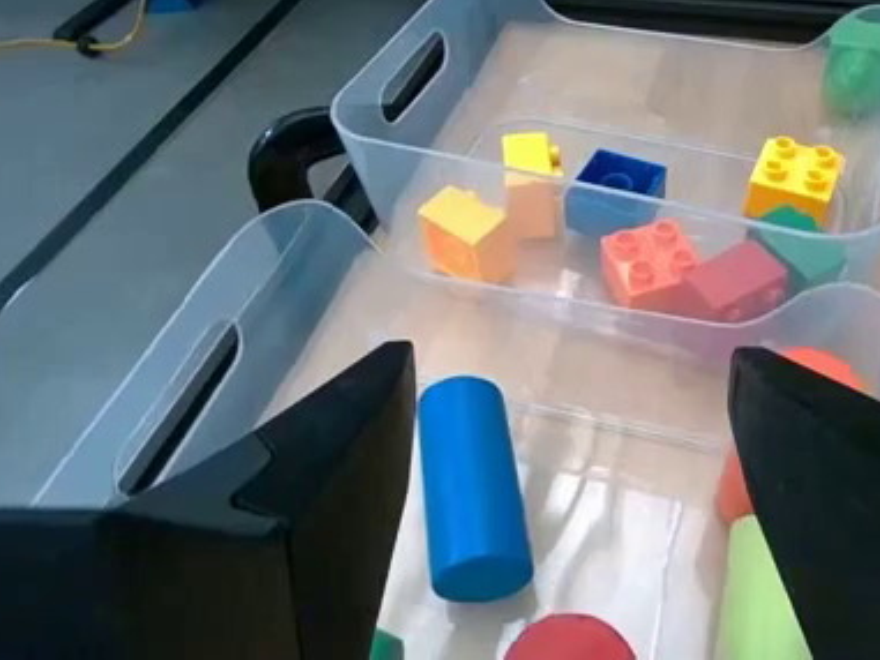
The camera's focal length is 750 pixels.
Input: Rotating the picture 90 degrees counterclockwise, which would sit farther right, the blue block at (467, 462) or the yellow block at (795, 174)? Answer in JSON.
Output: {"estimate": "the blue block"}
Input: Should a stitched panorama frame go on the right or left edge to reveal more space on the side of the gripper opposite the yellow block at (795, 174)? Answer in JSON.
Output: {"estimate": "left"}
